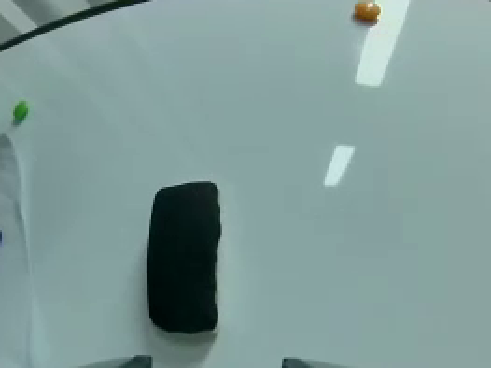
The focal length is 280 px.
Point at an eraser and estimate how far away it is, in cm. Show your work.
Location: (183, 258)
Edges: (184, 184), (184, 333)
Span in the image = 333 - 184 = 149 px
Real span ≈ 11.3 cm
Depth = focal length · real span / span in the image = 280 · 11.3 / 149 = 21.2 cm
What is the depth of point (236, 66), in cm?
27.6
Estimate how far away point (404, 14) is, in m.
0.240
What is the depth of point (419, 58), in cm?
22.5
